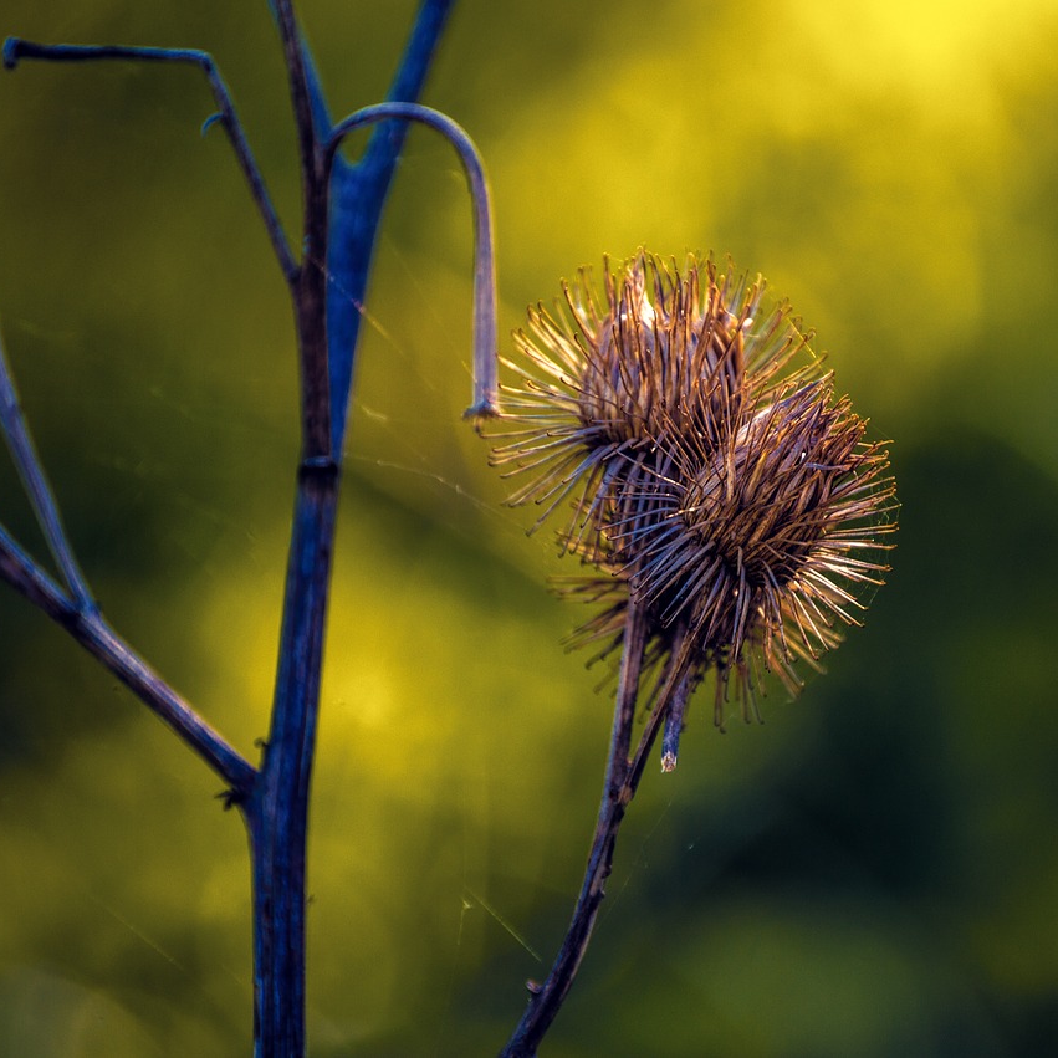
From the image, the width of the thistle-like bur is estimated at 0.033 m.
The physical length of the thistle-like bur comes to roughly 0.049 m.
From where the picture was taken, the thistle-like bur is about 0.166 m away.
